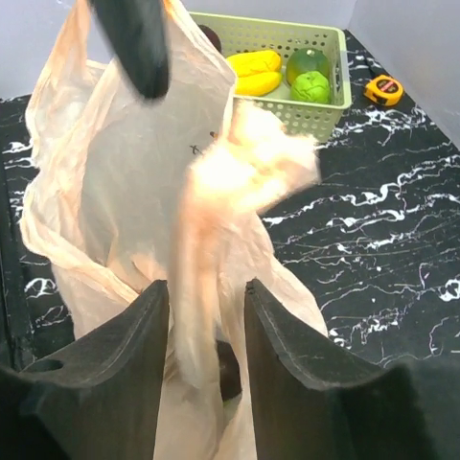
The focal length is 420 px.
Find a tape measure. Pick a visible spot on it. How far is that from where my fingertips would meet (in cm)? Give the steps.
Where the fingertips would meet: pixel (205, 287), depth: about 14.9 cm
Tape measure: pixel (382, 91), depth: about 72.8 cm
Ahead = object depth - fingertip depth = 72.8 - 14.9 = 57.9 cm
Right of the fingertips: about 30.6 cm
Down from the fingertips: about -27.1 cm
Distance = sqrt(ahead^2 + right^2 + down^2) = sqrt(57.9^2 + 30.6^2 + (-27.1)^2) = 70.9 cm
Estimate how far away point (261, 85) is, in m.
0.706
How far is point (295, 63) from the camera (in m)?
0.710
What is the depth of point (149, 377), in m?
0.108
